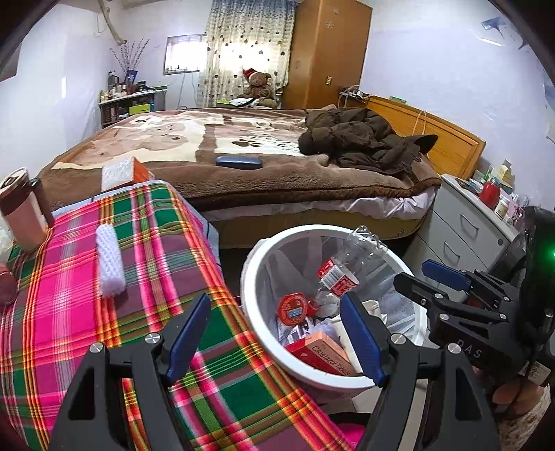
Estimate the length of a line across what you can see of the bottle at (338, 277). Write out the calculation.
Real size ≈ 14.2 cm
Opposite edges: (317, 304), (374, 234)
Size in pixels = √((374 − 317)² + (304 − 234)²) = 90 px
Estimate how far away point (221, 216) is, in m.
0.549
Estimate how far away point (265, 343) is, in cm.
17.9
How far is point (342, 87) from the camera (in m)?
1.585
